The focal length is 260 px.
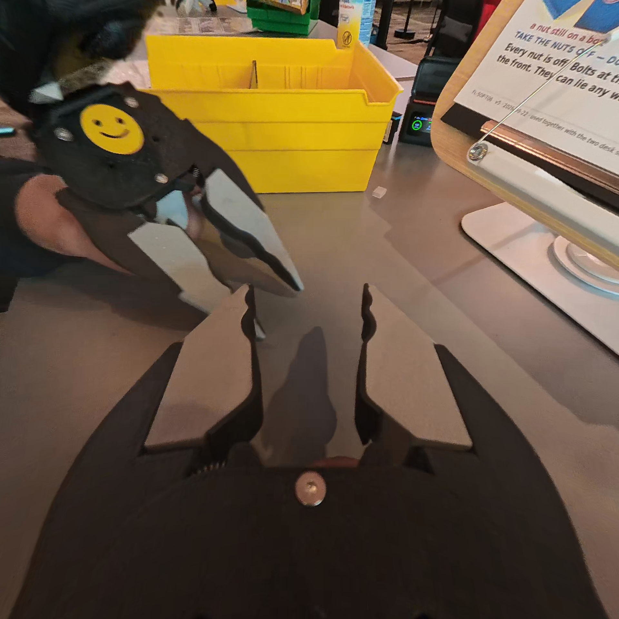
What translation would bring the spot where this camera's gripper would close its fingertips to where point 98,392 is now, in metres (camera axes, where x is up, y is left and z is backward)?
(-0.069, 0.139, -0.018)

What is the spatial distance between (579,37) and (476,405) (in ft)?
0.812

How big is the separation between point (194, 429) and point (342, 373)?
13.2 centimetres

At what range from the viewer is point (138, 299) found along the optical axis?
21.7 cm

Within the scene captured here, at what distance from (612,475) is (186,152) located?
31.8 cm

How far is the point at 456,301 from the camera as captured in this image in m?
0.226

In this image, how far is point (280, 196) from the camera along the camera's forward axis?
31.0cm

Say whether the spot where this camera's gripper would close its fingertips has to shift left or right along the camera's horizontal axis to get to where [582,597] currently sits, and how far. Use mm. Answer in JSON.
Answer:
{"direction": "right", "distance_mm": 44}

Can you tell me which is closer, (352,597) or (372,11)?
(352,597)

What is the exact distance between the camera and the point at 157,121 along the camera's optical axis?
15.0 cm

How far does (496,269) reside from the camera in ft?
0.820

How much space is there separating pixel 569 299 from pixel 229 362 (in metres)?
0.289

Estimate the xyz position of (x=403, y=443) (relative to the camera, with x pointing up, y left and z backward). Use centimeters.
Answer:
(-3.3, -2.3, -6.4)

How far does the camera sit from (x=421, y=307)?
0.723ft

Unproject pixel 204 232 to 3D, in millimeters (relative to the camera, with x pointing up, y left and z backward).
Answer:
(79, 108, -268)

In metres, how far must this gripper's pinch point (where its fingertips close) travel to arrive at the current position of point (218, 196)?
0.087

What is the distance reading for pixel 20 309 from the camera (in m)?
0.207

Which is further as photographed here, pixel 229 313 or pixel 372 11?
pixel 372 11

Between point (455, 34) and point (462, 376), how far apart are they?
9.298ft

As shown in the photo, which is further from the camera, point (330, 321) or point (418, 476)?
point (330, 321)

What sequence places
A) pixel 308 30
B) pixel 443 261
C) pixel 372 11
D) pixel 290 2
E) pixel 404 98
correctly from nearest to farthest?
pixel 443 261
pixel 404 98
pixel 372 11
pixel 290 2
pixel 308 30

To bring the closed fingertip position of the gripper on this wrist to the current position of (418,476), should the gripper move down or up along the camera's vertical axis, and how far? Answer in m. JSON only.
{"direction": "down", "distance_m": 0.047}

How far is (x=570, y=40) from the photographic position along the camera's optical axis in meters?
0.164

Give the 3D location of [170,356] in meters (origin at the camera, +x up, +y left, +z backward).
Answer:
(-0.015, 0.045, -0.085)

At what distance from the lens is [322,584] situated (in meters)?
0.039

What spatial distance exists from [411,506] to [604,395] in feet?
0.752

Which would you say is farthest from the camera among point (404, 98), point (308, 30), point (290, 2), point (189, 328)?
point (308, 30)
